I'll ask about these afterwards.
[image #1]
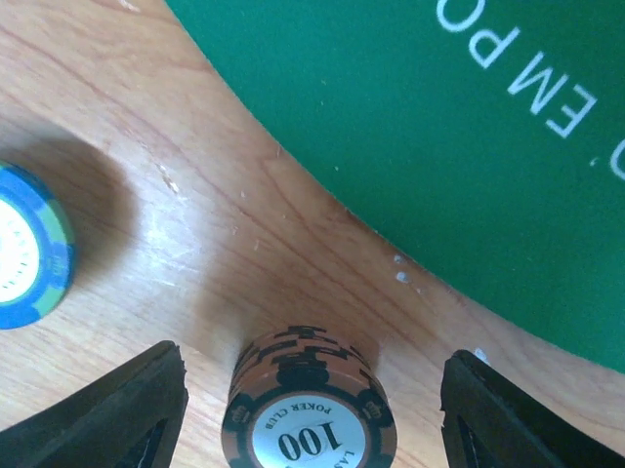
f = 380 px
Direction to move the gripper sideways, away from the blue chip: right.
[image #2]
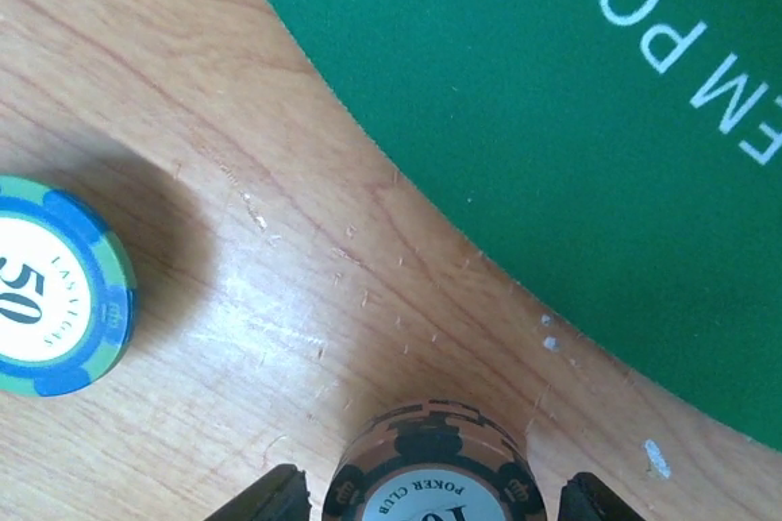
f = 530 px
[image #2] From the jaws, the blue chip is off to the left as seen in the photo.
